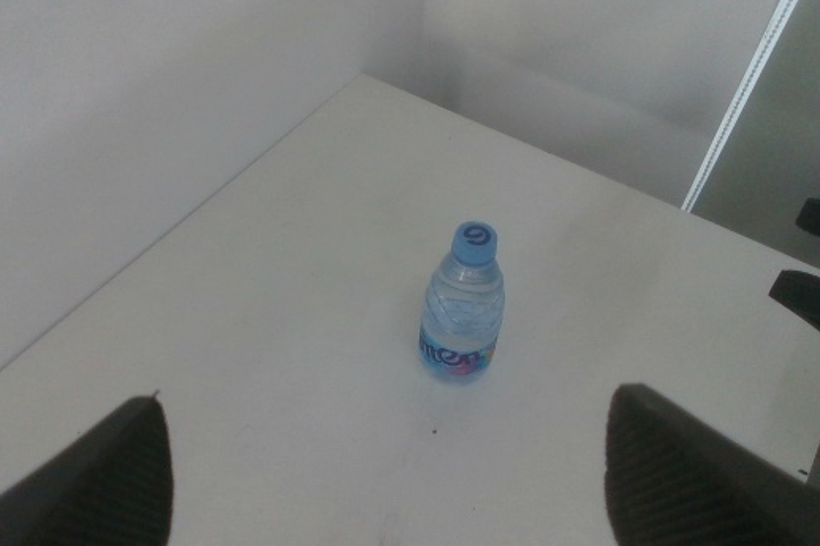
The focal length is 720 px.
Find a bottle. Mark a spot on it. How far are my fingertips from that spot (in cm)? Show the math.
Where the fingertips would meet: at (393, 437), depth ≈ 11.9 cm
Bottle: at (463, 306), depth ≈ 54.0 cm
Forward = object depth - fingertip depth = 54.0 - 11.9 = 42.1 cm
Right of the fingertips ≈ 6.6 cm
Down from the fingertips ≈ 0.2 cm
Distance = √(forward² + right² + down²) = √(42.1² + 6.6² + 0.2²) = 42.6 cm
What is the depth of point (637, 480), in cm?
10.7
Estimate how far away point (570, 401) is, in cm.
60.9
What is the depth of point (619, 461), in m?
0.112
